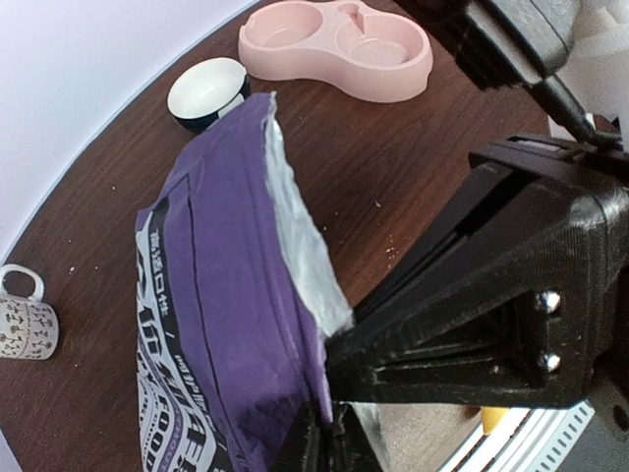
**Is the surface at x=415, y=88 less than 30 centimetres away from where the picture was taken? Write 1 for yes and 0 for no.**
0

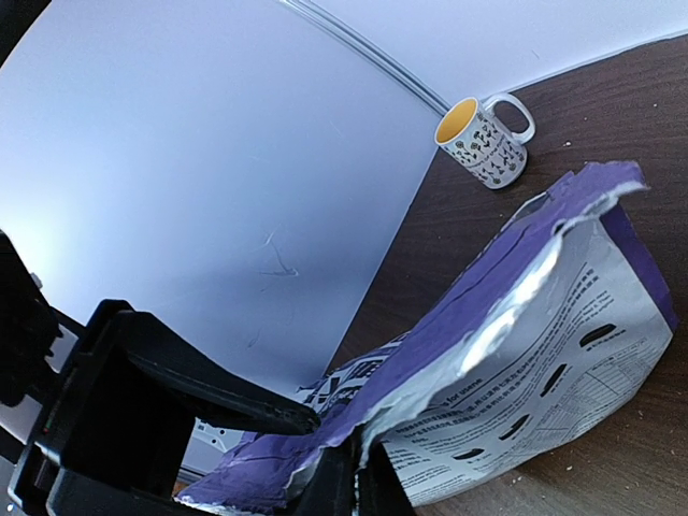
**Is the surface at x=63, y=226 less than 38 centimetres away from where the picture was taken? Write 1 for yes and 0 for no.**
0

